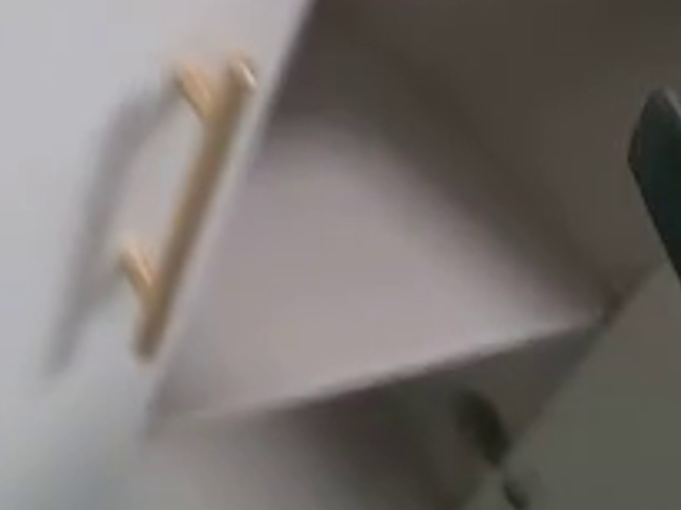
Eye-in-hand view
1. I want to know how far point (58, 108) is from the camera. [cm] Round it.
around 33 cm
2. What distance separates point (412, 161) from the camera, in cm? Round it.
around 85 cm
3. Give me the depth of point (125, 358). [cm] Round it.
around 48 cm
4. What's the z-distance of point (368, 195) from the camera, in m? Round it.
around 0.80 m
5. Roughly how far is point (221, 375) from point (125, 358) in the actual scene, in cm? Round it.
around 17 cm
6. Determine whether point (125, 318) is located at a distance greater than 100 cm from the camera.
no
